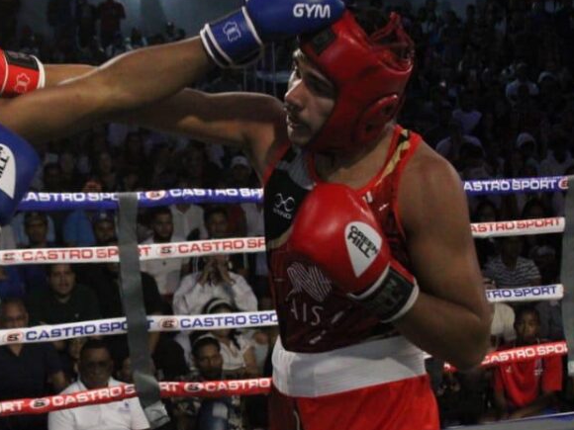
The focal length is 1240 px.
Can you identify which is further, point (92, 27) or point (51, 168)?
point (92, 27)

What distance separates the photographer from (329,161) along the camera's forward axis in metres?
2.29

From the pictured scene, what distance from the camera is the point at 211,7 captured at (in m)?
14.8

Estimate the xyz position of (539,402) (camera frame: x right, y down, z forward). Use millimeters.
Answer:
(1064, 796, 5349)

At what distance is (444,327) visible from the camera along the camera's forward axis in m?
2.06

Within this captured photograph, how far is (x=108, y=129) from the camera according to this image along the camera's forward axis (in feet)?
31.8

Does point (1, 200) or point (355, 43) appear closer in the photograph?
point (1, 200)

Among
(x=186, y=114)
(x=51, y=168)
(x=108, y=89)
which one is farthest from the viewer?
(x=51, y=168)

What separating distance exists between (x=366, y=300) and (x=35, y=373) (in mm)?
3025

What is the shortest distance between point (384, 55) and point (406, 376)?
55 centimetres

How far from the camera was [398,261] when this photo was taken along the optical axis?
87.1 inches

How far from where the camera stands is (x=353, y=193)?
206 cm

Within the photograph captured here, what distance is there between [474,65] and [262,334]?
873cm

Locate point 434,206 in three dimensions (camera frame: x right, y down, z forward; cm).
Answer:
(25, -1, 214)

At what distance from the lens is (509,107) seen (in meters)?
11.4

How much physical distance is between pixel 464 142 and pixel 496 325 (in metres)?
3.64

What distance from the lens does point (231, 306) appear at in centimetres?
552

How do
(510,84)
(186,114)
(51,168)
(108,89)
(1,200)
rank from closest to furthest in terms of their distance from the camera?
(1,200) → (108,89) → (186,114) → (51,168) → (510,84)

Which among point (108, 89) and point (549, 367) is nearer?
point (108, 89)

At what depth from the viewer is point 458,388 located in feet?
17.6

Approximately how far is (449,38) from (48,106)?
12406 millimetres

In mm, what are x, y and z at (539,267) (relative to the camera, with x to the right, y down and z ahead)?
(1336, 281, 6746)

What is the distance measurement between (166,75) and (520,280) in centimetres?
429
